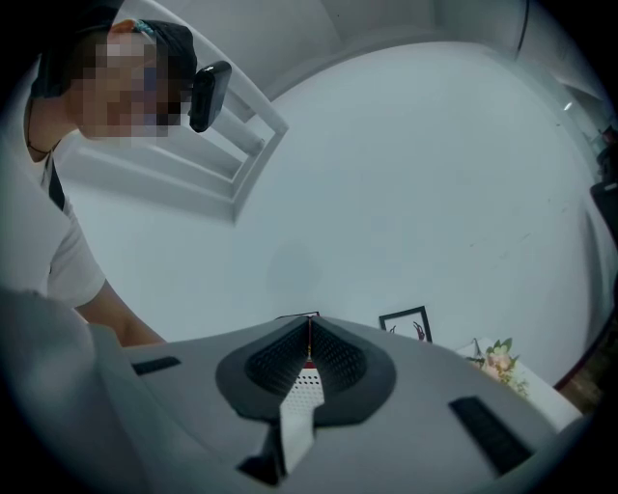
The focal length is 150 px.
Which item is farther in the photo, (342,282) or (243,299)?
(243,299)

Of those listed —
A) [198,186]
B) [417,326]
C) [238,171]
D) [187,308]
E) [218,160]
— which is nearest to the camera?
[417,326]

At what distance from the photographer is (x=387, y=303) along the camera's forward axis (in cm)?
41.9

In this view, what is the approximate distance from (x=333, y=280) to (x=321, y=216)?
0.811 feet

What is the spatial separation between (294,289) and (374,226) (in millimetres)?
393

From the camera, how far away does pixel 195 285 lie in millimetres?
502

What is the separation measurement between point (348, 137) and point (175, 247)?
86.2cm

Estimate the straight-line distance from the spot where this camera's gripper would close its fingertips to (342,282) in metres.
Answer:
0.422

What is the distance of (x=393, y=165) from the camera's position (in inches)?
17.79

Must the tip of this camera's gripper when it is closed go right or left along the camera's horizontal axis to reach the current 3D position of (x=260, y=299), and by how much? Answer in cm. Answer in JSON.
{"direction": "left", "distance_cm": 22.3}

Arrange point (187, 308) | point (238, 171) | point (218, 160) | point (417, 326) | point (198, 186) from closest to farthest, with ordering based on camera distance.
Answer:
point (417, 326) → point (187, 308) → point (198, 186) → point (218, 160) → point (238, 171)

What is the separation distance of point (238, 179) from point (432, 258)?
106.2 centimetres

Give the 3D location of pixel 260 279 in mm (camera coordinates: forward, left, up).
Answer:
(664, 229, -173)

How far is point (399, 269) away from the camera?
41.6cm

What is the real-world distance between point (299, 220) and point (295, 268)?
20.1cm

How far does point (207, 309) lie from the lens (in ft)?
1.666

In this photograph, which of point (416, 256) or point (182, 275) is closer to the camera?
point (416, 256)

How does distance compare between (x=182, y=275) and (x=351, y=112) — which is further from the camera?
(x=351, y=112)

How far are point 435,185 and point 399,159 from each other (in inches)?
6.33

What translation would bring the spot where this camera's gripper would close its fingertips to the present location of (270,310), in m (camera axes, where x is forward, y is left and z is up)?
(0.514, 0.164, -0.254)

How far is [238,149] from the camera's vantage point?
0.761 m

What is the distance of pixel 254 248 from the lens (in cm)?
70.2

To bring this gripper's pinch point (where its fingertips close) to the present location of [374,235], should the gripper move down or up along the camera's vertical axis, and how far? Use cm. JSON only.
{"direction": "up", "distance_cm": 7.7}

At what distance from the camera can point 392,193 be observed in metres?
0.448

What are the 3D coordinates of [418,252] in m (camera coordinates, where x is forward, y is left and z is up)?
(0.393, -0.344, -0.029)

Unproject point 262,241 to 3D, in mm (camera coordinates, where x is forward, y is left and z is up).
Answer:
(685, 223, 6)

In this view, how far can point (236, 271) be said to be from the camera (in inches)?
28.15
